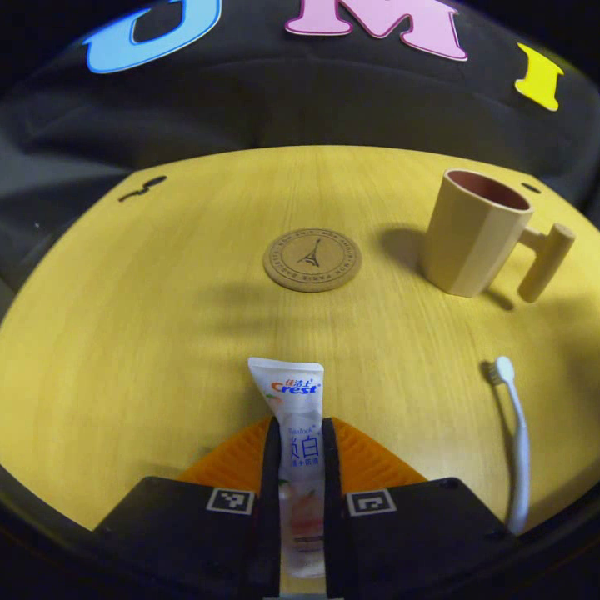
[INFO] the round brown coaster at <314, 257> measured width: 89 millimeters
[INFO] the cup at <481, 215> vs the round brown coaster at <314, 257> nearer: the cup
